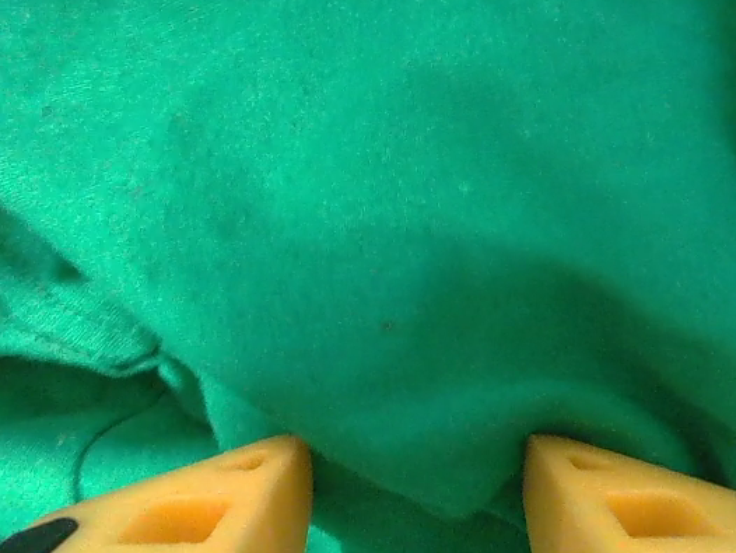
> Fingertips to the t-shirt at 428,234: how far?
Around 42 mm to the t-shirt at 428,234.
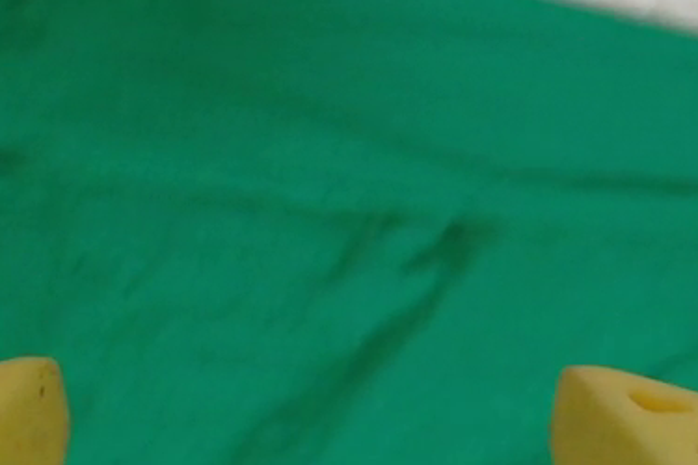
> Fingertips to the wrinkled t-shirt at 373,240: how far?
Around 168 mm to the wrinkled t-shirt at 373,240.
